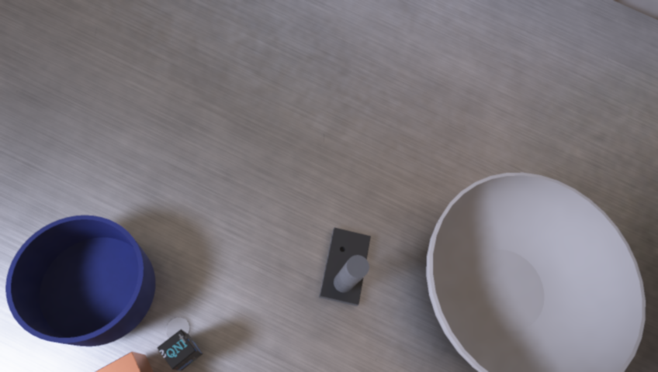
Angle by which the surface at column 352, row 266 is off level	0 deg
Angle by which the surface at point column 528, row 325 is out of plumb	86 deg
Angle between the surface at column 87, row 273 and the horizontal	0 deg
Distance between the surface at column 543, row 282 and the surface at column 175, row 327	34.7 centimeters
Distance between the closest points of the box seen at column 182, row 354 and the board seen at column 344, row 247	11.0 centimeters
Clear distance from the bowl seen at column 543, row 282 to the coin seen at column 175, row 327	20.6 centimeters
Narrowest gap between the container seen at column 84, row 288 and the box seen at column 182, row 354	3.4 centimeters
